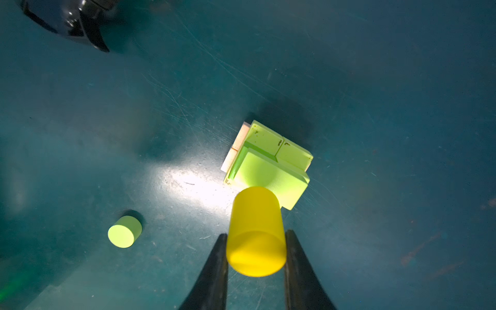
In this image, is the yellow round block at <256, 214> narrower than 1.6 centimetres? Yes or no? no
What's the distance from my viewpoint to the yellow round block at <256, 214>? approx. 8.6 centimetres
